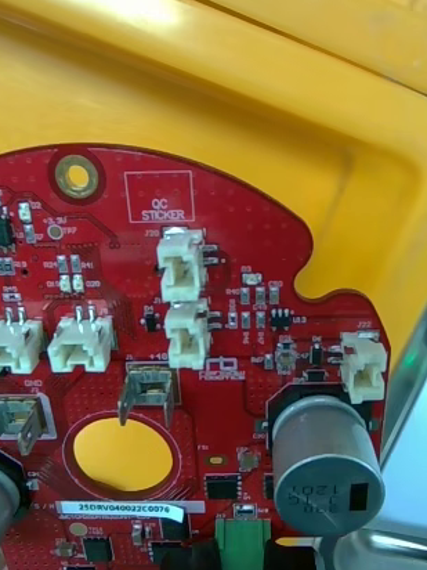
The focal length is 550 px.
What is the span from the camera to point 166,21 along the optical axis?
5.12 inches

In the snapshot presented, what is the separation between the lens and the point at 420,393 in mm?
233

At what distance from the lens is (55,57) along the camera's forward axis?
191 millimetres

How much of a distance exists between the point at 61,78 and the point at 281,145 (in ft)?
0.26

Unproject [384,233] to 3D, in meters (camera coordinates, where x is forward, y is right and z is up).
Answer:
(0.153, 0.049, 0.015)

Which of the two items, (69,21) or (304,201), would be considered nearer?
(69,21)

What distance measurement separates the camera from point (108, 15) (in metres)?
0.13

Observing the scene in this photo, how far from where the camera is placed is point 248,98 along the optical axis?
14.4 cm

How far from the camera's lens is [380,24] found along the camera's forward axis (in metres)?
0.13

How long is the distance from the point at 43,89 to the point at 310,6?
106mm

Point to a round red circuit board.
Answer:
[162, 350]

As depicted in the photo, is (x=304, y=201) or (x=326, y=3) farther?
(x=304, y=201)

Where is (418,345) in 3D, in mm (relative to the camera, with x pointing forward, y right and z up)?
(223, 86, -25)

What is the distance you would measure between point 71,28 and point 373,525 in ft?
0.81

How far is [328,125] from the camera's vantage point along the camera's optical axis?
13.8 centimetres

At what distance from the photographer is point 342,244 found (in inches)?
7.51

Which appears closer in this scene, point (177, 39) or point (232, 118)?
point (177, 39)

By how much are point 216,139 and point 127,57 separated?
0.05 metres
